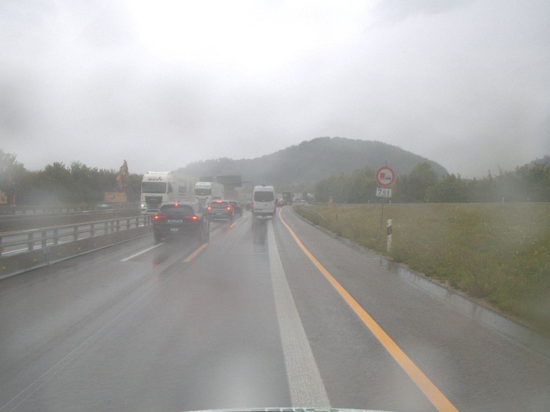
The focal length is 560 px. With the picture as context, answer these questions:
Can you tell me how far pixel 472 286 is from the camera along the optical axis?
10.4 meters

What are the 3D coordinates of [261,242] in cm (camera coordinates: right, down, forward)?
(-106, 278, 4417)

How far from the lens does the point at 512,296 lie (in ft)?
29.3

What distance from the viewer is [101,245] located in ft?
55.2

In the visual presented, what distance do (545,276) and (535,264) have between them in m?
1.59

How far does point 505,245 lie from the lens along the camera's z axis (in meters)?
20.0

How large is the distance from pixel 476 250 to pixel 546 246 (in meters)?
2.24

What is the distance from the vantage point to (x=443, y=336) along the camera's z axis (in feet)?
21.6

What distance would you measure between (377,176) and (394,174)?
0.63m

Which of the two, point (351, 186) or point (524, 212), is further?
point (524, 212)

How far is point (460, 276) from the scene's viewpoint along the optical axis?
11.9 meters

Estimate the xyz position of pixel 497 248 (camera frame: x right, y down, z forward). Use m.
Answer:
(7.72, 1.42, 19.43)

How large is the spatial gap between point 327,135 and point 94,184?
27.7ft

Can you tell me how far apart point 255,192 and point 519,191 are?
46603 mm

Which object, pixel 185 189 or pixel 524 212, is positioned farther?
pixel 524 212

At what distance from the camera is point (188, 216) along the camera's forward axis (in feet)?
63.3

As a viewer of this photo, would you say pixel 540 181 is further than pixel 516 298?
Yes

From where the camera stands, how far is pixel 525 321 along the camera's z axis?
7.97 metres

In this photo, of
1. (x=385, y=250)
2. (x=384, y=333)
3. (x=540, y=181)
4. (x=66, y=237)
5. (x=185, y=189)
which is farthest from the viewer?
(x=540, y=181)

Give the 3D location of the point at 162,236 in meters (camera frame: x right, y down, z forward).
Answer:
(-3.92, 1.00, 19.20)

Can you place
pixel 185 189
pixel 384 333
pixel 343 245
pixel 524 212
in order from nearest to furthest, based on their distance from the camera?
1. pixel 384 333
2. pixel 185 189
3. pixel 343 245
4. pixel 524 212

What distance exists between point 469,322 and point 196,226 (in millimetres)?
13018

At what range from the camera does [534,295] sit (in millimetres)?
9549
